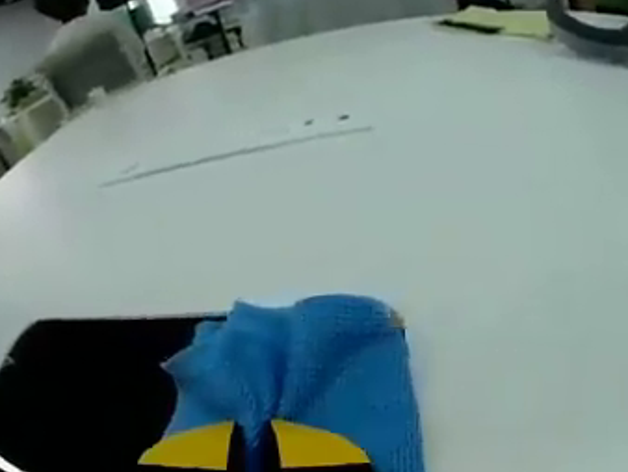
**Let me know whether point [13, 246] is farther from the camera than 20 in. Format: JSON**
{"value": false}

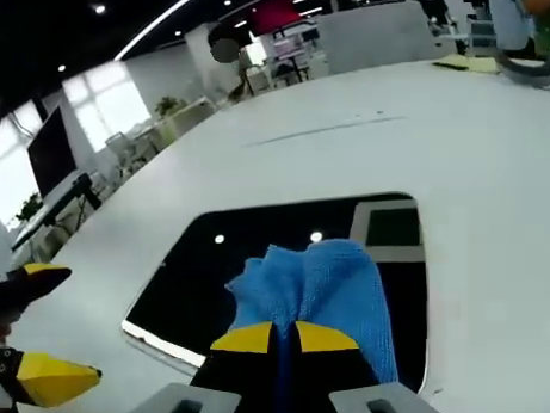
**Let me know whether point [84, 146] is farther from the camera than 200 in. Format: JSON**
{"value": false}

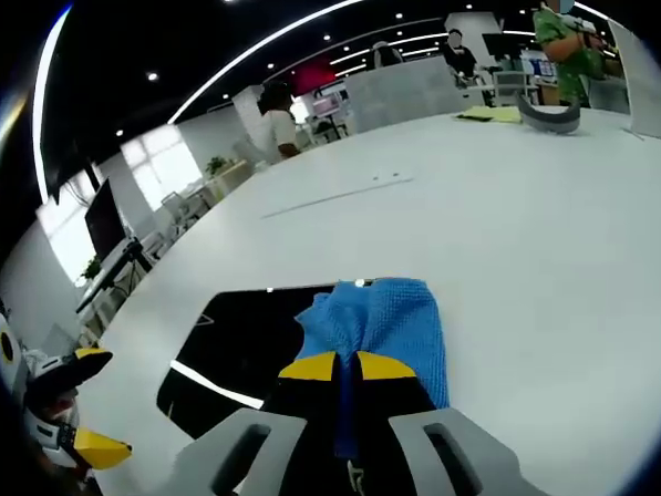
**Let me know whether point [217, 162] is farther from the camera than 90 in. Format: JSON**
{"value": true}

